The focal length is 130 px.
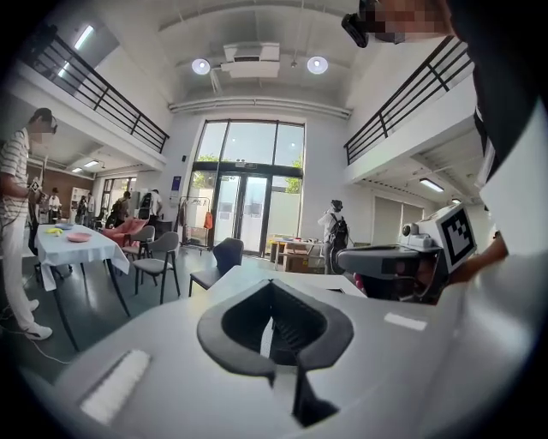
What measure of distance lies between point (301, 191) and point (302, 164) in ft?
3.051

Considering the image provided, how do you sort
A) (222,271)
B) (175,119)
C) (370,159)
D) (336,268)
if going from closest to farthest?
(222,271) → (336,268) → (370,159) → (175,119)

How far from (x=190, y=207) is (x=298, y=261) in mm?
3561

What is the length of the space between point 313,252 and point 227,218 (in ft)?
8.719

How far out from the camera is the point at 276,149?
3.970m

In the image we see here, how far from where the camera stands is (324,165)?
3.740 meters

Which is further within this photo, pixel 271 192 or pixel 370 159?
pixel 271 192

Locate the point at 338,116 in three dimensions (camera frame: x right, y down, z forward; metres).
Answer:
(2.412, -3.605, 3.600)

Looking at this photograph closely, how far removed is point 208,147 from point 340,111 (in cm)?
477.7

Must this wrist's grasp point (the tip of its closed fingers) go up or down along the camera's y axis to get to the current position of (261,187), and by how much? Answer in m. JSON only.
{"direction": "up", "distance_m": 0.971}

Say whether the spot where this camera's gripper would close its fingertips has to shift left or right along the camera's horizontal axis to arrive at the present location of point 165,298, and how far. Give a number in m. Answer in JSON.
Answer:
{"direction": "left", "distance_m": 1.377}

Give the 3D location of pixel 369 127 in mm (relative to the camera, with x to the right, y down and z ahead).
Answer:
(2667, -2439, 2572)

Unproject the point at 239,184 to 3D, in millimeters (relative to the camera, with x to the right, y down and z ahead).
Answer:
(-969, -1007, 3860)

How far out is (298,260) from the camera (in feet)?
9.270

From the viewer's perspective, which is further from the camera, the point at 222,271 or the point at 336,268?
the point at 336,268

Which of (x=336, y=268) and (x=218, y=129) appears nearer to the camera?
(x=336, y=268)

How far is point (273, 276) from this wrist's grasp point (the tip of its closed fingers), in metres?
0.660

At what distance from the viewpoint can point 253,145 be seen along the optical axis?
13.053ft

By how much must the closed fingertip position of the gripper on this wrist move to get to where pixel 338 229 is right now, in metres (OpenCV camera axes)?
(1.186, 0.157, 2.011)

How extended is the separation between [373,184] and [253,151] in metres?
4.218

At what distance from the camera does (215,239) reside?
3.793 m

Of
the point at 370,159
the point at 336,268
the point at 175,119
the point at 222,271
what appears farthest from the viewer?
the point at 175,119

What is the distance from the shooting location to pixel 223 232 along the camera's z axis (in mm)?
3804

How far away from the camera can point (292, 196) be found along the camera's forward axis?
3.904 meters

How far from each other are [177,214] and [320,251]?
4210 millimetres

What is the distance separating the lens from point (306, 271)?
2.837 m

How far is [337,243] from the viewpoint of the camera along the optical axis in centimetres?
211.5
